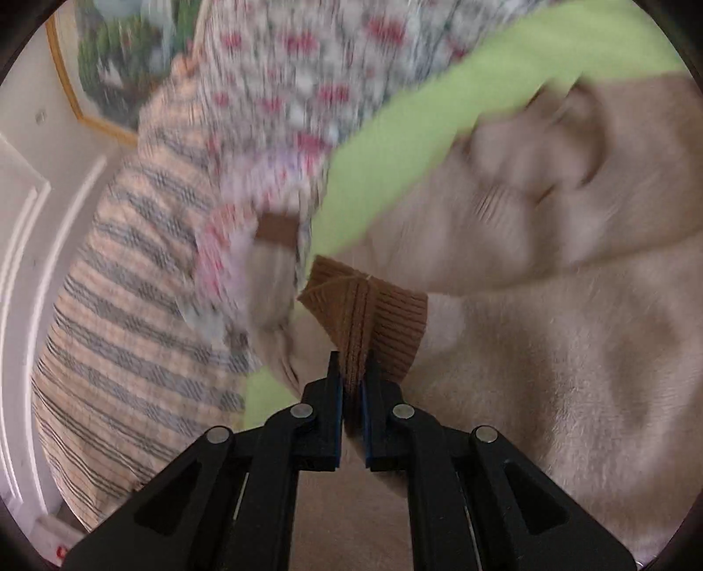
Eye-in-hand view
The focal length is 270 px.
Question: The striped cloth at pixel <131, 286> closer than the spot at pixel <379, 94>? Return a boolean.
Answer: false

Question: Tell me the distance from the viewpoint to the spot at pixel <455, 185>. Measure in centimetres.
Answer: 21.9

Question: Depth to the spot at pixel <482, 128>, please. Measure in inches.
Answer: 7.6

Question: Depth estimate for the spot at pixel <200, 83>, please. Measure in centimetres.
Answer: 43.7

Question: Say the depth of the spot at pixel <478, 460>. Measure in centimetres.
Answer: 5.2

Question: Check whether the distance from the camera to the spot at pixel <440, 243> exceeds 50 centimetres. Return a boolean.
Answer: false

